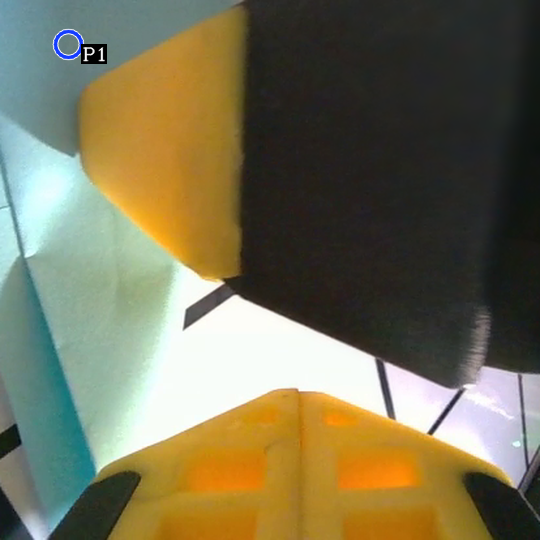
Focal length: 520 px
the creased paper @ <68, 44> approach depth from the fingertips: 2.0 centimetres
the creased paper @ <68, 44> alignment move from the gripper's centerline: left: 3.7 centimetres, up: 6.2 centimetres
